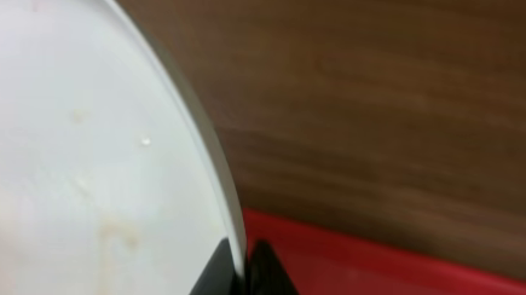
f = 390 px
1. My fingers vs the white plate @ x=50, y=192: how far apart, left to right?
From here, 2.7 in left.
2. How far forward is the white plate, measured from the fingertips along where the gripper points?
1.6 in from the fingertips.
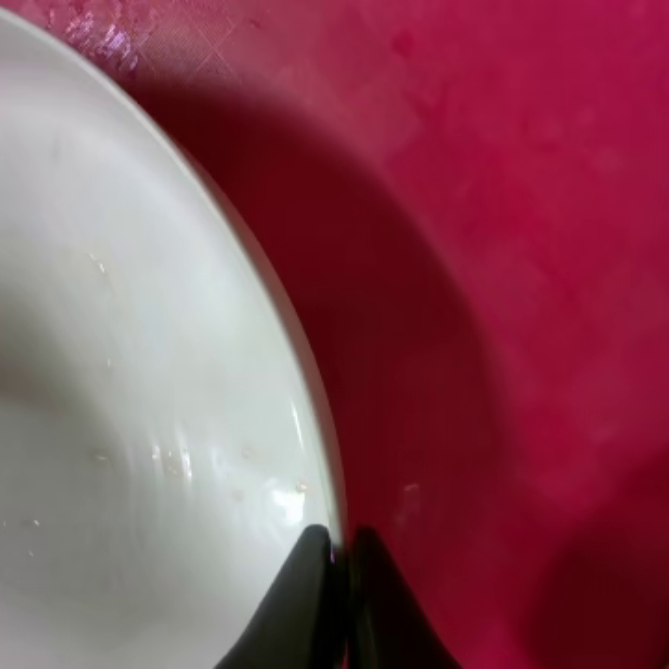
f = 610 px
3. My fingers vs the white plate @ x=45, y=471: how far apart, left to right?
From here, 2.4 in left.
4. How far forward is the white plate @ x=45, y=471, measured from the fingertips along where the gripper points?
1.2 in from the fingertips.
